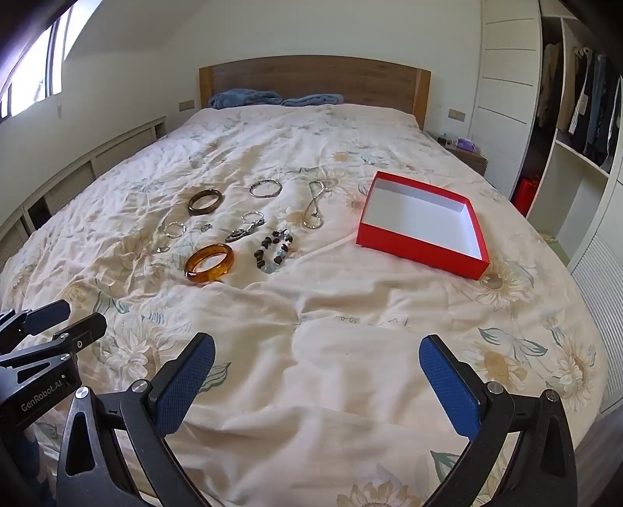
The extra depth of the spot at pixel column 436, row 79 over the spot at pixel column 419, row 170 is 73.3 cm.
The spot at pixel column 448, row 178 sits 58.6 cm from the camera.
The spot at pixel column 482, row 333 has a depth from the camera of 23.5 cm.
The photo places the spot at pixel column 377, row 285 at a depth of 28.5 cm.
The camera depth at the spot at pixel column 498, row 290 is 28.4 cm.
